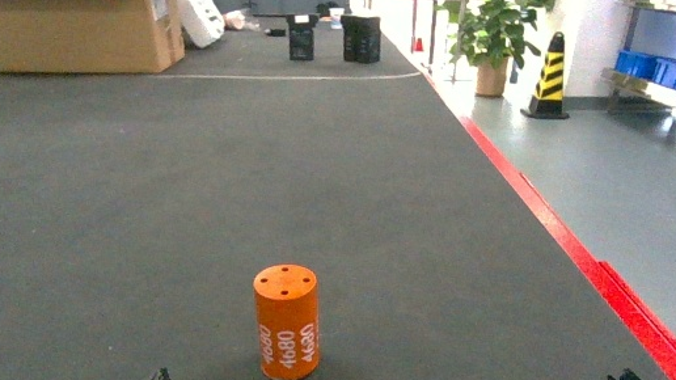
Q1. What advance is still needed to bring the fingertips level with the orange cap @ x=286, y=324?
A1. 0.22 meters more.

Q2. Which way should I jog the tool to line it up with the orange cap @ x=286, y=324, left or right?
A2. I'd say left.

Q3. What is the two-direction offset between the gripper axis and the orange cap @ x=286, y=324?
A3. Move the gripper 0.05 meters left and 0.16 meters down.

